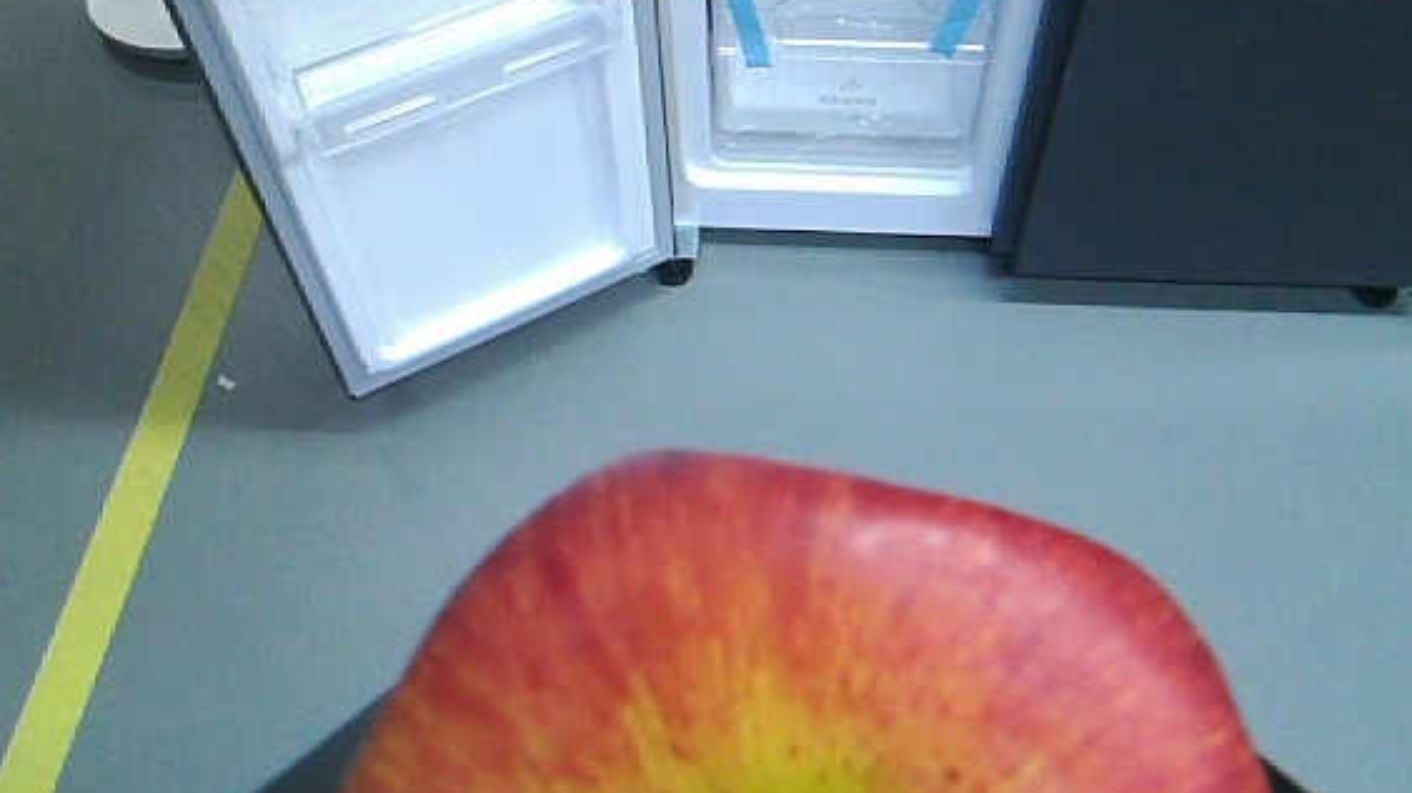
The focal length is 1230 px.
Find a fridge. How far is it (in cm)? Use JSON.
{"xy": [491, 111], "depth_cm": 110.4}
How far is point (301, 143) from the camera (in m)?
1.00
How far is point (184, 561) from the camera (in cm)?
121.7
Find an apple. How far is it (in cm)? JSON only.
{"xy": [822, 786], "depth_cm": 8.3}
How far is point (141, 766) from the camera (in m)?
1.10
